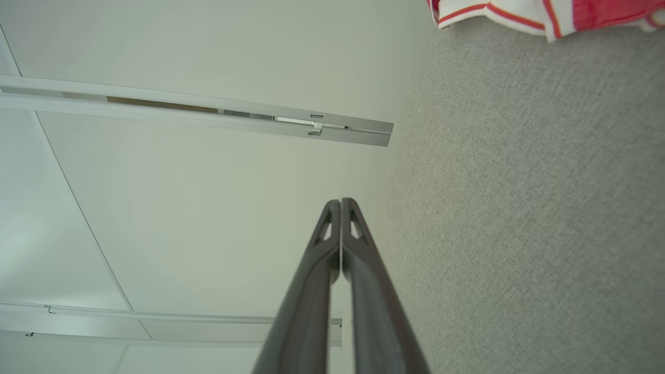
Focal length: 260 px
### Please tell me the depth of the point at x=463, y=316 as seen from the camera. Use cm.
20.3

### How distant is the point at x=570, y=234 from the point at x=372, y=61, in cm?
61.4

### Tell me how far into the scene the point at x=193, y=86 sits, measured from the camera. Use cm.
65.5

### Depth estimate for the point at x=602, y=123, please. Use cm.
12.0

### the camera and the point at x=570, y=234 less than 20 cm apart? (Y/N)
Y

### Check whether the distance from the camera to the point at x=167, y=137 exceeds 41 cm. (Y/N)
Y

